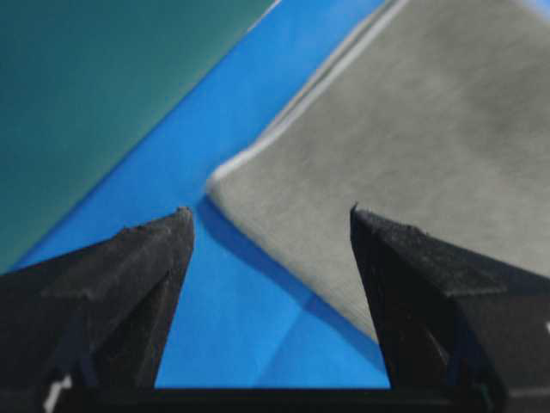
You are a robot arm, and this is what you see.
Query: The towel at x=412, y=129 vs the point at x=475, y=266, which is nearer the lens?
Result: The closer one is the point at x=475, y=266.
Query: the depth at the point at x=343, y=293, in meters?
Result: I'd estimate 0.262 m.
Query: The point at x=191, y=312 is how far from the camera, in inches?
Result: Maybe 10.3 in.
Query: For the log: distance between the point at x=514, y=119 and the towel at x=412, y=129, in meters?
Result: Close to 0.059 m.
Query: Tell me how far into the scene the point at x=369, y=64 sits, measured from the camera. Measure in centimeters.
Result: Roughly 32.2 cm.
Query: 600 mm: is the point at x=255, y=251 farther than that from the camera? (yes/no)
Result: No
